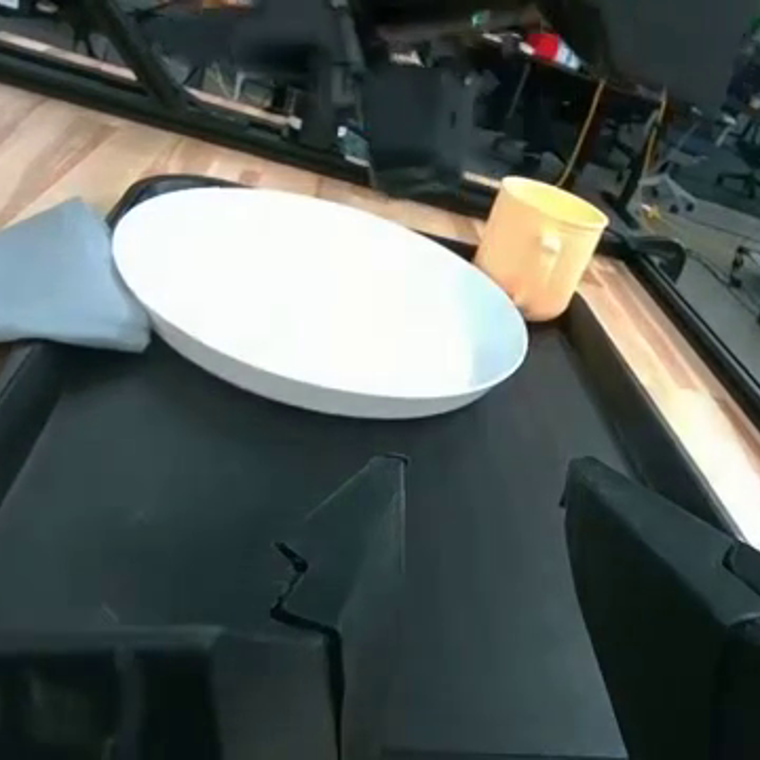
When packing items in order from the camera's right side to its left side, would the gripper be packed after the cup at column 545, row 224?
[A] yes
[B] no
A
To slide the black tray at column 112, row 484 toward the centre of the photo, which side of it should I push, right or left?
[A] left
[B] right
A
